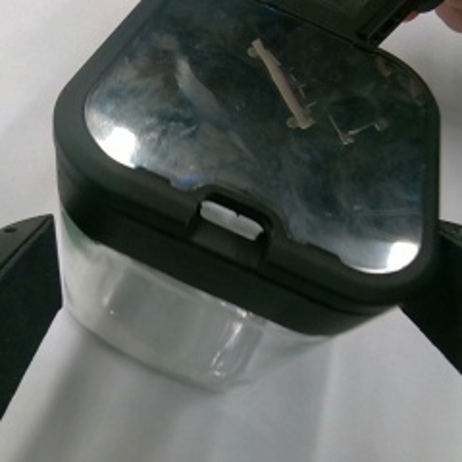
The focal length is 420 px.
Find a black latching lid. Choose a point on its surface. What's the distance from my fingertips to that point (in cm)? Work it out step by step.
Where the fingertips would meet: pixel (226, 238), depth: about 11.2 cm
Black latching lid: pixel (247, 129), depth: about 8.3 cm
Ahead = object depth - fingertip depth = 8.3 - 11.2 = -2.9 cm
Right of the fingertips: about 0.2 cm
Down from the fingertips: about -2.2 cm
Straight-line distance = sqrt(ahead^2 + right^2 + down^2) = sqrt((-2.9)^2 + 0.2^2 + (-2.2)^2) = 3.6 cm
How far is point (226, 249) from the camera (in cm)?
7.0
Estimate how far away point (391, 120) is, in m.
0.10
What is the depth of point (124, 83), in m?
0.08
